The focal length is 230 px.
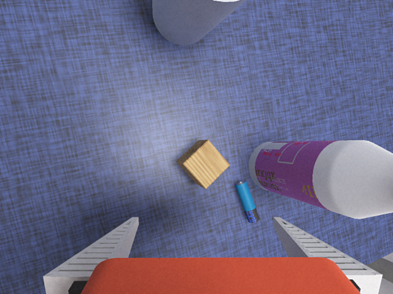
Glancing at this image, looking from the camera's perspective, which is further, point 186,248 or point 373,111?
point 373,111

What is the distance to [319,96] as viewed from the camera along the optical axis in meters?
0.317

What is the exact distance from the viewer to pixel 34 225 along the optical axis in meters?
0.224

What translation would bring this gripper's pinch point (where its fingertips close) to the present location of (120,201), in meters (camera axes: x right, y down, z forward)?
(-0.086, 0.006, 0.081)

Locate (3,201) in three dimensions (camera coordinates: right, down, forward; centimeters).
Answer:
(-17.9, 5.1, 21.7)

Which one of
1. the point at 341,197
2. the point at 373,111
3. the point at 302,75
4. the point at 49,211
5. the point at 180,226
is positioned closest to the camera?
the point at 341,197

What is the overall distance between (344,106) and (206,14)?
25.4 centimetres

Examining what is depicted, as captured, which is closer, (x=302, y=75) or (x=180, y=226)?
(x=180, y=226)

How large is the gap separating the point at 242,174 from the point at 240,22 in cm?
18.5

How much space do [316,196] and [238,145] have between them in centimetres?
11.4

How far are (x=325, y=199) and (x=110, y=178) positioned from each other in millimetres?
200

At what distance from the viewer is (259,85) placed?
29.1cm

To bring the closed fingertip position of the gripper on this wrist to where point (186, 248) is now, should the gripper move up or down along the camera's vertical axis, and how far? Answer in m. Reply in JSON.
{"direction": "down", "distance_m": 0.064}

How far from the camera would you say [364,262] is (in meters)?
0.344

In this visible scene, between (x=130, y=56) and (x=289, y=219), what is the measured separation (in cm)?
27.6

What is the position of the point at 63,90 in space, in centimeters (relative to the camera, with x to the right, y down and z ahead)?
(-13.0, -5.6, 23.0)

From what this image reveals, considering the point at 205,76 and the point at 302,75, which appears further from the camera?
the point at 302,75

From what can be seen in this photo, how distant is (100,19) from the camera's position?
0.239 meters

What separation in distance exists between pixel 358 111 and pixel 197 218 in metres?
0.276

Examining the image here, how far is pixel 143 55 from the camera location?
0.251m

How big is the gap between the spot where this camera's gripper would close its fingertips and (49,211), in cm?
16.3

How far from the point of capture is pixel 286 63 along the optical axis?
0.302m

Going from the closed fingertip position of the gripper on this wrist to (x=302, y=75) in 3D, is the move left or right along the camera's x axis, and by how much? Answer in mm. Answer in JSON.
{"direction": "right", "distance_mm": 133}

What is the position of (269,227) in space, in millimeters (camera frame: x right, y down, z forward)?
(93, 103, 298)

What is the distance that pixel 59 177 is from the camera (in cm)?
23.0

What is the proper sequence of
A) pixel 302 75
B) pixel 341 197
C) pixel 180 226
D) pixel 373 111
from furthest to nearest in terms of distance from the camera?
pixel 373 111, pixel 302 75, pixel 180 226, pixel 341 197

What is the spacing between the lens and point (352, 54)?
33.3cm
